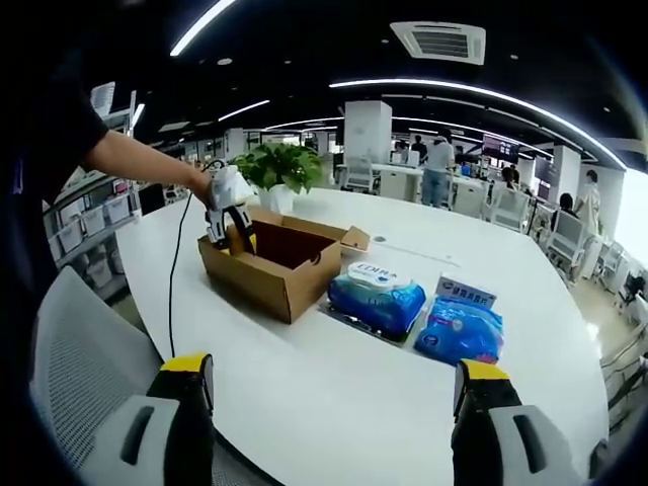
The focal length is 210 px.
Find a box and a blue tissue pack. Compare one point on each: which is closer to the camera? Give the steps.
Box: at (449, 288), depth ~ 34.3 cm
Blue tissue pack: at (377, 296), depth ~ 31.0 cm
Depths: 31.0 < 34.3
Closer: blue tissue pack
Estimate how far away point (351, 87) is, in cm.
380.2
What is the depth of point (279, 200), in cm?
81.4
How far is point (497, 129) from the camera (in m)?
3.829
